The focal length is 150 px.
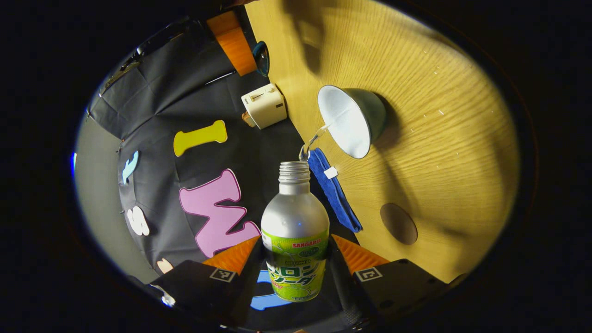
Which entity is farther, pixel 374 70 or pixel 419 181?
pixel 419 181

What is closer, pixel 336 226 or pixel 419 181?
pixel 419 181

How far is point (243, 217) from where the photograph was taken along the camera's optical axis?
498 millimetres

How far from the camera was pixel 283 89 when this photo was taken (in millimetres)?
483

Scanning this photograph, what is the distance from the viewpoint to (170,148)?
1.946 feet

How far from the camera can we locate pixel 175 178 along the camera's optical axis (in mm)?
541

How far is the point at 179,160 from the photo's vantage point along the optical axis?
1.890 ft

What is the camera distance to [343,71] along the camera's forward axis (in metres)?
0.14

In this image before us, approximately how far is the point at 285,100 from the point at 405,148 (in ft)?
1.81

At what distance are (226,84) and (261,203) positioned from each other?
678 millimetres

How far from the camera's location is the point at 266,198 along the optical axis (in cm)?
54.8

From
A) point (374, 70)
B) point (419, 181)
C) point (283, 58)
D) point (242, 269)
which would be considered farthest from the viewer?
point (283, 58)

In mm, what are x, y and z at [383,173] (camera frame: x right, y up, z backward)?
(132, -7, -195)

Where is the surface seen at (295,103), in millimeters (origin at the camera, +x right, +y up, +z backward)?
(0, 249, -451)

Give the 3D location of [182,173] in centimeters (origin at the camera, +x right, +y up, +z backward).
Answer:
(-53.6, -2.3, -55.2)

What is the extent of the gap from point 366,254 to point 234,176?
566 millimetres

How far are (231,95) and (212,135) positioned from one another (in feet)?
0.82

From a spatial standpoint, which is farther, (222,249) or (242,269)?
(222,249)

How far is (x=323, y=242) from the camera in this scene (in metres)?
0.11

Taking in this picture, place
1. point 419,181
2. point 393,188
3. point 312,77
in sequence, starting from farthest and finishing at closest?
point 312,77, point 393,188, point 419,181

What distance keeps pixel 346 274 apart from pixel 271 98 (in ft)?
2.07

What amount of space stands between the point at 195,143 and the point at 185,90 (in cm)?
35.6

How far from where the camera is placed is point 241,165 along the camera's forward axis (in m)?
0.59
